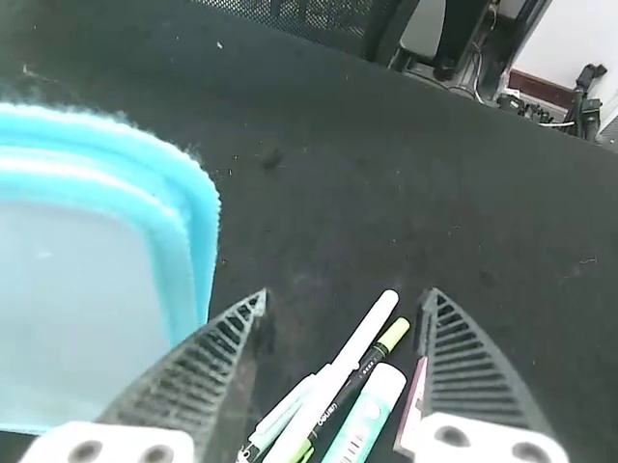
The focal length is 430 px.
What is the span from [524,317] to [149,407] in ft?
0.92

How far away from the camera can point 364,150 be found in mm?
364

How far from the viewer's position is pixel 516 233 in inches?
13.27

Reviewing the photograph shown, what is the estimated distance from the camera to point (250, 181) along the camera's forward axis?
0.34m

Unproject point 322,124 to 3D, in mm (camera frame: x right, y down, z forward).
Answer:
(5, -92, 373)

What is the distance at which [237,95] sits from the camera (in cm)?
37.9

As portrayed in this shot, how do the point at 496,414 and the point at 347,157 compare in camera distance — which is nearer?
the point at 496,414

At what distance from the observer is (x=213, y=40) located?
1.349ft

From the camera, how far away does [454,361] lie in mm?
94

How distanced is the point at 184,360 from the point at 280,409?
0.539 feet

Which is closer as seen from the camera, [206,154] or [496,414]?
[496,414]

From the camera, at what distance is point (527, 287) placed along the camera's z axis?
314 millimetres

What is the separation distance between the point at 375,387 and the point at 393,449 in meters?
0.04

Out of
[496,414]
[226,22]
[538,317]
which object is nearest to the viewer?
[496,414]

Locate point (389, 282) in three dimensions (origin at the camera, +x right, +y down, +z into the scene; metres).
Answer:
(0.051, 0.035, 0.304)

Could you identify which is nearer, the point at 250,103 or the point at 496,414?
the point at 496,414

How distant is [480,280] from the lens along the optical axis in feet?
1.03

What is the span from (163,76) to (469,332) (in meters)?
0.36

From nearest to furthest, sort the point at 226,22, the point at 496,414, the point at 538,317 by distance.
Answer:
the point at 496,414 → the point at 538,317 → the point at 226,22

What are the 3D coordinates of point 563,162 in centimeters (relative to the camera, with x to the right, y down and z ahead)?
(21.5, -6.0, 38.1)

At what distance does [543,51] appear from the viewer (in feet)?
4.06

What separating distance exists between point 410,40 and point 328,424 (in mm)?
557

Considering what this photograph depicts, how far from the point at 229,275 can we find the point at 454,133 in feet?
0.77
